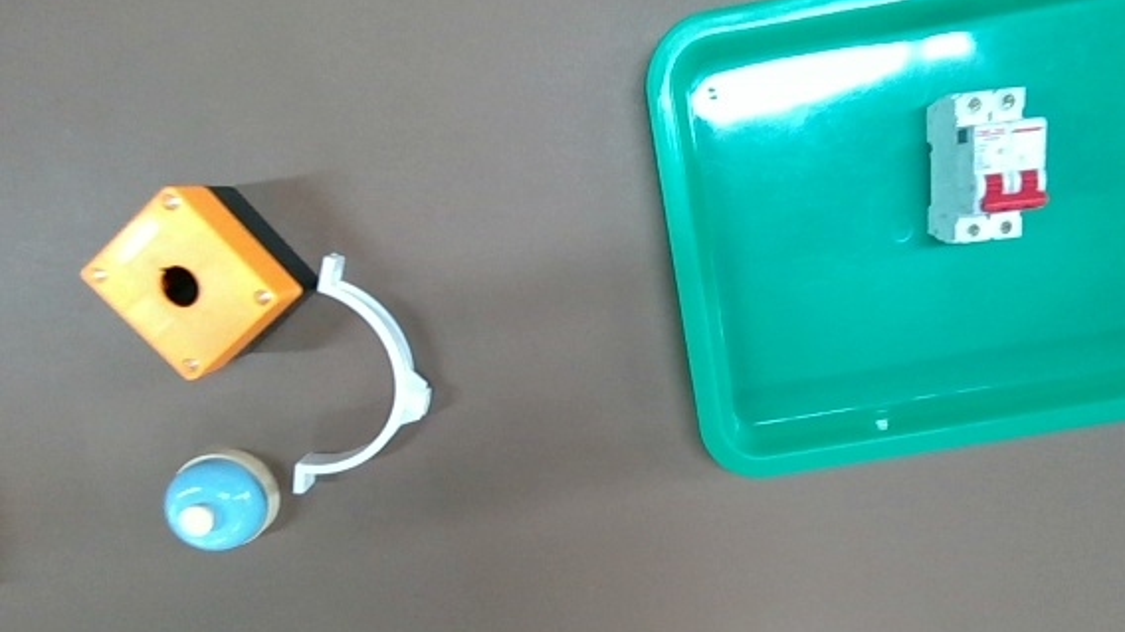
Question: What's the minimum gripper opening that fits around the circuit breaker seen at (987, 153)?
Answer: ~6.0 cm.

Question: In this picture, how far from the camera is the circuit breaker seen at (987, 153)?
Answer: ~38.0 cm.

